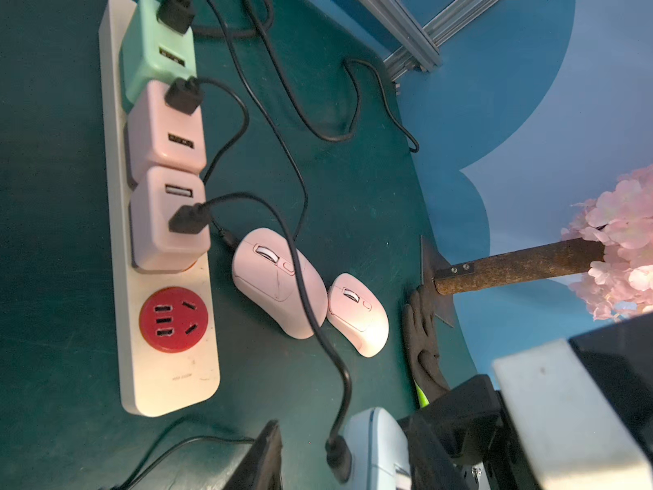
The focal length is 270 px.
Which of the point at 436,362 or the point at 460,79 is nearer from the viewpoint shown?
the point at 436,362

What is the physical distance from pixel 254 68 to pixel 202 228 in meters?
0.23

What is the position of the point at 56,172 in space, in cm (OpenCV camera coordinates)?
(-15.2, -3.8, 17.0)

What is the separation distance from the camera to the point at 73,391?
0.15 meters

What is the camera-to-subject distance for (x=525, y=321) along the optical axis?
0.54 metres

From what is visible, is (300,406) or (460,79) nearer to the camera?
(300,406)

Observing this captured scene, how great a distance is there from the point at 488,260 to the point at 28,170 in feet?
1.75

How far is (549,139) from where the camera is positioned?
0.48 meters

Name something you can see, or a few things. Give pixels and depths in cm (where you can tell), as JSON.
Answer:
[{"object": "white power strip", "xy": [161, 382], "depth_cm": 15.6}, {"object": "black plug", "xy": [336, 455]}, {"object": "pink charger", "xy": [169, 221], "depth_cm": 13.5}]

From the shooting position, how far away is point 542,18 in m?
0.47

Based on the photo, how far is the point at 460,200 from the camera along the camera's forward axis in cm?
58.4

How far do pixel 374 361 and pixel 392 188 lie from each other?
277 millimetres

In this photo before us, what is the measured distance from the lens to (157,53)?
0.14 meters

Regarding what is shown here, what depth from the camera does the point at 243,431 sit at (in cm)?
20.3

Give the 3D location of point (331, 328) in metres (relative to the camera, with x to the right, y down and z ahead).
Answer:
(0.007, 0.087, 0.298)

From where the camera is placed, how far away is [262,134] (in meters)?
0.29

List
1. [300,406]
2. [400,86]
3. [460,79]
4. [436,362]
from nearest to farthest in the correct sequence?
[300,406] < [436,362] < [460,79] < [400,86]

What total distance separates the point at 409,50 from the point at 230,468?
0.62m
